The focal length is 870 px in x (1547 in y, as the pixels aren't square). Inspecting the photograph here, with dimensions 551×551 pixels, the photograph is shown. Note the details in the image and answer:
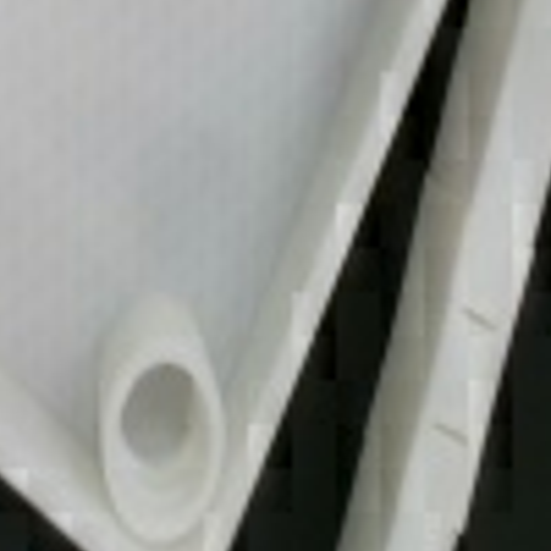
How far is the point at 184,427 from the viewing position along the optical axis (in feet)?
0.775

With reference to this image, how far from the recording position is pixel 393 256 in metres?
0.269

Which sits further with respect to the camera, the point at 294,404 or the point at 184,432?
the point at 294,404

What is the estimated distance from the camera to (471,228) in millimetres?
244

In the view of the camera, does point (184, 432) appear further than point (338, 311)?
No

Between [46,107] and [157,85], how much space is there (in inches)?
1.18

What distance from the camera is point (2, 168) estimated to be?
236mm

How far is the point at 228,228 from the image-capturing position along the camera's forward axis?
0.254 metres

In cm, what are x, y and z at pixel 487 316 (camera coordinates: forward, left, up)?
(24.9, -6.0, -0.7)

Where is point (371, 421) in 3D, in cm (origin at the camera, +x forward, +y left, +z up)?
(27.4, -3.1, -2.6)

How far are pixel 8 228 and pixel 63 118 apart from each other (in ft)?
0.075

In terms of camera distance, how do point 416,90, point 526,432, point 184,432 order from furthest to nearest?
point 526,432
point 416,90
point 184,432

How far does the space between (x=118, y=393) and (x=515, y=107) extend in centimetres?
11.6

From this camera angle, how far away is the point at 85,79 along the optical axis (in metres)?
0.238

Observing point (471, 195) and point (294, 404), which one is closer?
point (471, 195)

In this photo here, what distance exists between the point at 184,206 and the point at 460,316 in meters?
0.080

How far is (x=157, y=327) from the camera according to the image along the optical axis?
9.15 inches

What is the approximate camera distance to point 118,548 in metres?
0.229

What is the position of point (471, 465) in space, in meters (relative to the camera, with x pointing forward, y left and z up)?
(0.255, -0.057, -0.031)

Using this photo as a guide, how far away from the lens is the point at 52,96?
237 mm

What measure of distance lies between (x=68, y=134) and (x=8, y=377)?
1.66 inches

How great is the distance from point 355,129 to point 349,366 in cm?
4.7

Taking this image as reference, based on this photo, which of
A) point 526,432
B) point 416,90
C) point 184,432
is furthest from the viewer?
point 526,432
